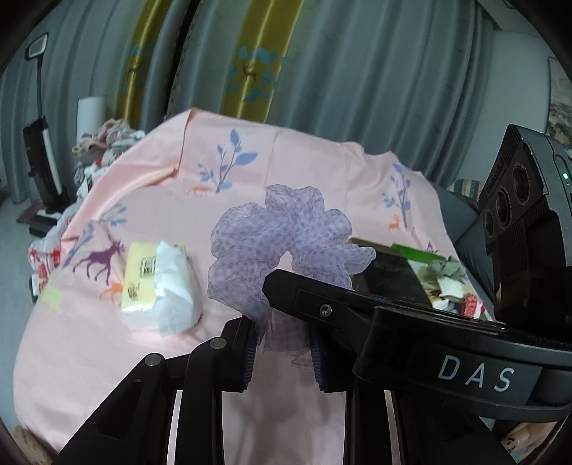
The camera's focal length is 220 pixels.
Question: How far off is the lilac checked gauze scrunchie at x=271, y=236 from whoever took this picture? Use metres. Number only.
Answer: 0.114

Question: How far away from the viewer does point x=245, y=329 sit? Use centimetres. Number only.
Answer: 9.0

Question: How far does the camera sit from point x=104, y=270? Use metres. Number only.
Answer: 0.262

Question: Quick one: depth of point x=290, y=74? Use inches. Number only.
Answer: 31.4

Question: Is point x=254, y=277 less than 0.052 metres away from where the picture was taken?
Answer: no

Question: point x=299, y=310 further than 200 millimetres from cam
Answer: no

